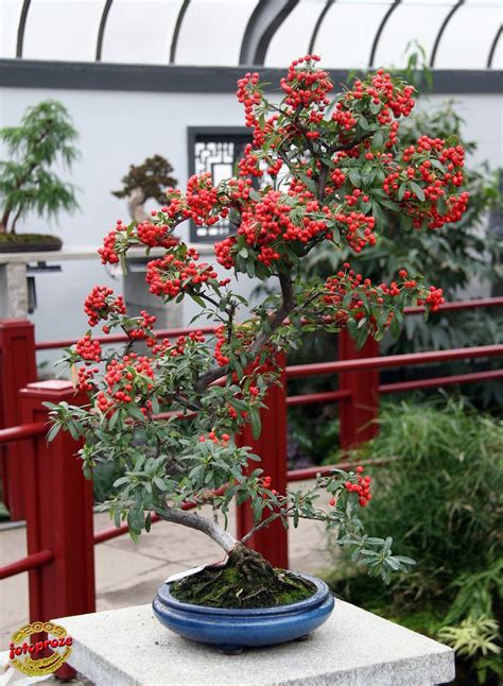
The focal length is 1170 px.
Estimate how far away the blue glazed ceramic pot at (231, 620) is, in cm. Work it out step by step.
Opposite edges: (152, 611), (335, 604)
Actual span ≈ 28.6 cm
Span in the image = sqrt((335 - 152)^2 + (611 - 604)^2) = 183 px
Distance = focal length * actual span / span in the image = 1170 * 28.6 / 183 = 182.9 cm
